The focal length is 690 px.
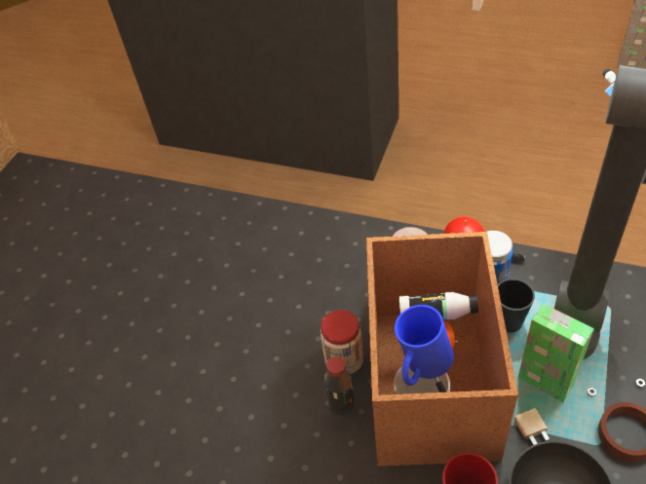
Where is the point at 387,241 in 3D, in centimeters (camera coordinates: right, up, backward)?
(10.7, 0.2, -114.1)

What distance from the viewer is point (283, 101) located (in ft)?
7.805

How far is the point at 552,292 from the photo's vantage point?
4.284 feet

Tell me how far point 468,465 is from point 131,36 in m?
1.914

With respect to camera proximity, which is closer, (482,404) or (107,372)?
(482,404)

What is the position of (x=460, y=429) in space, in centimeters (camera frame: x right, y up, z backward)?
(20.4, -27.9, -101.9)

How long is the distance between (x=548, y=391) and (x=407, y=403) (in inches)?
13.33

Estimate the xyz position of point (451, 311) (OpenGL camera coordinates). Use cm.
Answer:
(20.4, -11.0, -109.0)

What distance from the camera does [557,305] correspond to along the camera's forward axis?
3.725ft

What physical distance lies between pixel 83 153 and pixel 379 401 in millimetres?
2171

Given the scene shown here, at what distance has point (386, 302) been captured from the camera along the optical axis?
4.173ft

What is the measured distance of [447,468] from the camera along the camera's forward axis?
3.303 ft

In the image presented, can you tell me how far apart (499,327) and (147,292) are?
2.377ft

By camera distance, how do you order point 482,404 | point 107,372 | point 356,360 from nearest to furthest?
point 482,404 < point 356,360 < point 107,372

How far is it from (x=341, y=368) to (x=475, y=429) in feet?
0.741

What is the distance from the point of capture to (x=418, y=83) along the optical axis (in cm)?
288.8

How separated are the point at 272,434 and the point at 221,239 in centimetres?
46.7

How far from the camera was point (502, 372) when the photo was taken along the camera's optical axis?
3.293 ft

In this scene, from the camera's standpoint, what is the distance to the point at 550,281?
4.340ft

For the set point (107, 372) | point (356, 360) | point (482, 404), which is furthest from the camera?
point (107, 372)

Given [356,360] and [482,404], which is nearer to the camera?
[482,404]

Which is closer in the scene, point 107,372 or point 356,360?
point 356,360

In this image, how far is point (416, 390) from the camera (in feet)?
3.899
